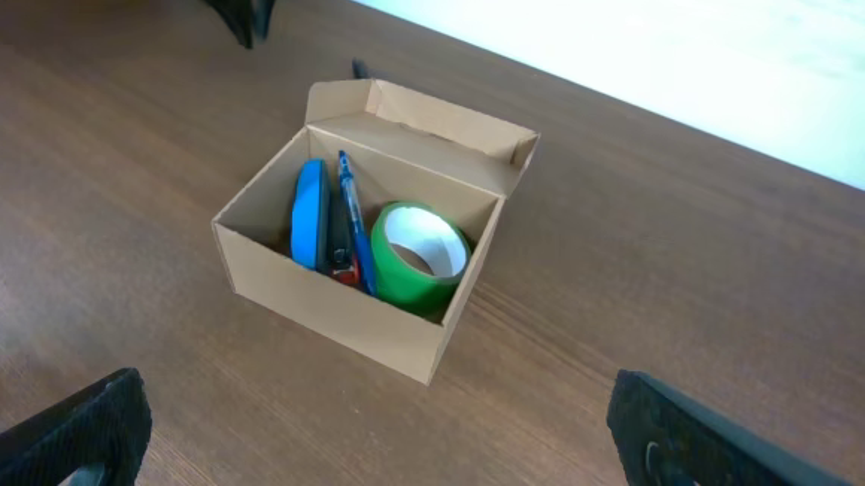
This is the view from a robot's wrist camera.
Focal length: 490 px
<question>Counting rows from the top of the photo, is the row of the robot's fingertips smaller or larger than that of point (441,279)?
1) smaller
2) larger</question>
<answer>2</answer>
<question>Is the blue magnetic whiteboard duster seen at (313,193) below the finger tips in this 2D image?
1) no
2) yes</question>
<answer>1</answer>
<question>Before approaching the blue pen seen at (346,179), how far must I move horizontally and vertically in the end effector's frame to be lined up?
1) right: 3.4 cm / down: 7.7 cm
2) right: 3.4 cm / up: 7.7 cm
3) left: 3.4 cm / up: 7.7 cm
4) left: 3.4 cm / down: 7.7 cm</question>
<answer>4</answer>
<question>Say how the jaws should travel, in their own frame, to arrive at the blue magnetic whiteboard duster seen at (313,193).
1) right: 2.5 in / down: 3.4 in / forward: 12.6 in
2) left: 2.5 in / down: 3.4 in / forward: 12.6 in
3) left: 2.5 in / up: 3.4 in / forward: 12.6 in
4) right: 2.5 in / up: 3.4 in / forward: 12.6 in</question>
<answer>2</answer>
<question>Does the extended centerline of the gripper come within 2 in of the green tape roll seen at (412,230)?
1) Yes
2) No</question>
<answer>2</answer>
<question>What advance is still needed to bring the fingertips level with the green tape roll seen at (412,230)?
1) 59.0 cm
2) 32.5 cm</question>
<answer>2</answer>
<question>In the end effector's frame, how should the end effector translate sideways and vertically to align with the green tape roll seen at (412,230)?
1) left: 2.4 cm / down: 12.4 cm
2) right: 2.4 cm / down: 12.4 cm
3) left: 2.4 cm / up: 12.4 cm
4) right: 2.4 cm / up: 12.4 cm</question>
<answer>2</answer>
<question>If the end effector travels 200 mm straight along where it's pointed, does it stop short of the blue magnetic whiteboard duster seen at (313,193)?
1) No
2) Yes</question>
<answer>2</answer>
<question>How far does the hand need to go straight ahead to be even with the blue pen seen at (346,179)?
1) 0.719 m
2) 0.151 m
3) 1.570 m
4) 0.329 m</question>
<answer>4</answer>
